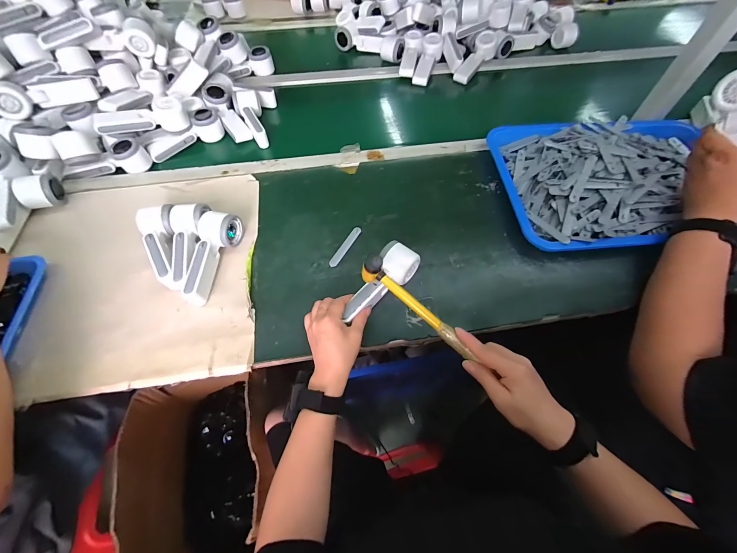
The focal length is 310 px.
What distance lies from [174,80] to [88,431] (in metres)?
0.76

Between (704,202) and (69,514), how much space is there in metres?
1.20

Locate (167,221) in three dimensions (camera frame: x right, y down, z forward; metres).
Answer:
(-0.348, -0.094, 0.536)

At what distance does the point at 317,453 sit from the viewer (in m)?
0.38

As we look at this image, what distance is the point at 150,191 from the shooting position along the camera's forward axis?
618 millimetres

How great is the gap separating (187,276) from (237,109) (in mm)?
456

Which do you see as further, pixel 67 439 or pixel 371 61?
pixel 371 61

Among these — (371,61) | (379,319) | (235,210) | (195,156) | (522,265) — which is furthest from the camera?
(371,61)

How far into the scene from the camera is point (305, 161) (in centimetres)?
67.0

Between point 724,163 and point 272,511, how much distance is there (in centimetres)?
79.5

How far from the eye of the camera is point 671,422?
16.42 inches

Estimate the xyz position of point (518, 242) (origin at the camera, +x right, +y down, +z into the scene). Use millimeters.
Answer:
(274, -62, 566)

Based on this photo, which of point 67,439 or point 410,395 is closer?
point 67,439

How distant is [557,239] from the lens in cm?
53.0

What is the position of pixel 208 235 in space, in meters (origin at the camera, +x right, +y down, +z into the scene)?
(-0.276, -0.071, 0.532)

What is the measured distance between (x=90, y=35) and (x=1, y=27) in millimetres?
144

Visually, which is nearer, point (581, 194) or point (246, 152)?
point (581, 194)

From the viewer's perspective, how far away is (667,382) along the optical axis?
41.8 cm

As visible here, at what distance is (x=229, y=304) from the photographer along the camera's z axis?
1.636 feet

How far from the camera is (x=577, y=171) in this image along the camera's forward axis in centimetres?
56.4

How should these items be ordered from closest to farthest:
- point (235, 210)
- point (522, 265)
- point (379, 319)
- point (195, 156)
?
point (379, 319) < point (522, 265) < point (235, 210) < point (195, 156)

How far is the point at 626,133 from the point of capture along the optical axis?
0.66m

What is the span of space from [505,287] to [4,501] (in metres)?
0.68
